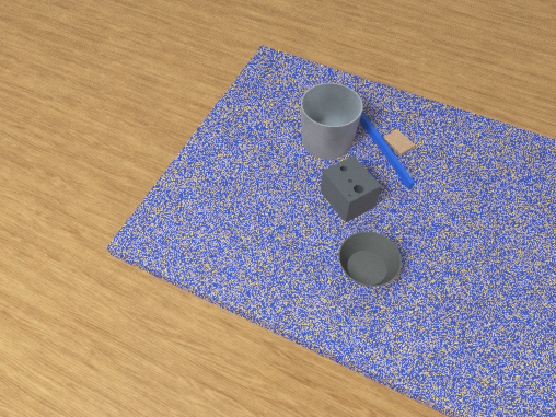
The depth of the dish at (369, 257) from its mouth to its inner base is 1.3 in.
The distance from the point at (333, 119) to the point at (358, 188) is 8.2 in.
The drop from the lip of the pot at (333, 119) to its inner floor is 3.7 in.
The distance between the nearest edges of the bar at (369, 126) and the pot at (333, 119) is 1.3 in.
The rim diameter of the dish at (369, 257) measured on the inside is 3.8 in.
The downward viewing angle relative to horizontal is 56 degrees.
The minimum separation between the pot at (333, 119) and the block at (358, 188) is 1.7 in.
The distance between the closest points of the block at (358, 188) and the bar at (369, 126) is 2.9 in.
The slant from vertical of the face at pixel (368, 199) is 1 degree.
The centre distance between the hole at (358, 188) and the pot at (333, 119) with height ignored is 6.7 in.
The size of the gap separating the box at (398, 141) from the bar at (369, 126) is 0.3 in.
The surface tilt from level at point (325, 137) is 86 degrees.
